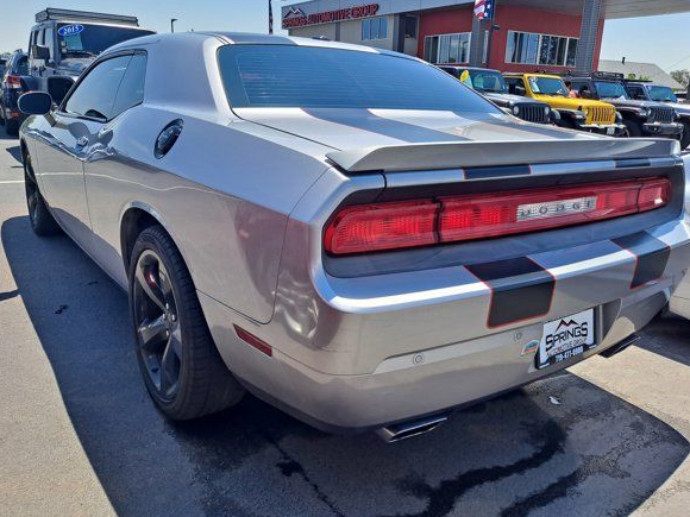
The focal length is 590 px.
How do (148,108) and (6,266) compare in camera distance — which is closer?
(148,108)

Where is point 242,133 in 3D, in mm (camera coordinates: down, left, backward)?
(-426, 351, -1997)

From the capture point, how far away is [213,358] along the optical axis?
2225 millimetres

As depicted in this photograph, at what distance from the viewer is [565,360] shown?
2.14 meters

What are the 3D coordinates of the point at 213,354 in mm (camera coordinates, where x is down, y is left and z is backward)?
(363, 496, -2223)

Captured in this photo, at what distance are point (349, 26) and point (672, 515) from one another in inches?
1559

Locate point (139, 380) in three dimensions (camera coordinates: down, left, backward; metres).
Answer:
(0.60, 1.01, -2.91)

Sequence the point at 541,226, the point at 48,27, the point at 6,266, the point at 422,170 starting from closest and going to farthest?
the point at 422,170, the point at 541,226, the point at 6,266, the point at 48,27

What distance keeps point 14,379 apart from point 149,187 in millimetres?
1274

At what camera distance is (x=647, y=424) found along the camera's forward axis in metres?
2.73

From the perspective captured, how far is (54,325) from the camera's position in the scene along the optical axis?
11.4ft

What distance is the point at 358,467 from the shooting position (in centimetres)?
233

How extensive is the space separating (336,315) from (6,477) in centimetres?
154

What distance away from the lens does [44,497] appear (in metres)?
2.09

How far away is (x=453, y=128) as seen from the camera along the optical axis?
2334mm

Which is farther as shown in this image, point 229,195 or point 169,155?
point 169,155

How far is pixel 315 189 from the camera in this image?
5.27 ft

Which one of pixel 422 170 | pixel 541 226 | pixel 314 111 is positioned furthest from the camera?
pixel 314 111

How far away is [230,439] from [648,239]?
1873 millimetres

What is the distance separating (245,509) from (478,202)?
1324 mm

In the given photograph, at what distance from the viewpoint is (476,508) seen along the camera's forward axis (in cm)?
213

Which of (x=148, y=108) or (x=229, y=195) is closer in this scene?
(x=229, y=195)

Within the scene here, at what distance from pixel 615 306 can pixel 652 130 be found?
44.7ft
